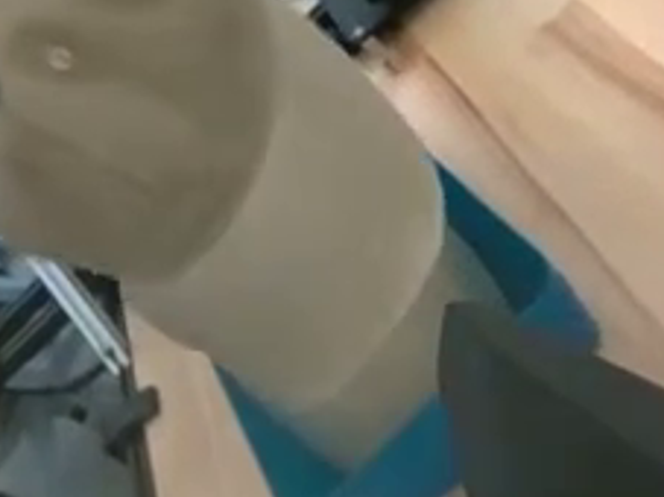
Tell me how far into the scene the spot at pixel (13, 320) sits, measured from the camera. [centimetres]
Close to 91 centimetres.
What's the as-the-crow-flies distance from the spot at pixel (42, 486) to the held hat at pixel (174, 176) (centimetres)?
~203 centimetres
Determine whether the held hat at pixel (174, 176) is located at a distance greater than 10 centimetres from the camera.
yes
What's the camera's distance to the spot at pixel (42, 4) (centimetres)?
Approximately 30 centimetres.
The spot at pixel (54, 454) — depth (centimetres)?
Roughly 221 centimetres.
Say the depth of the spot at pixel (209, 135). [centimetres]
Somewhere near 34 centimetres.
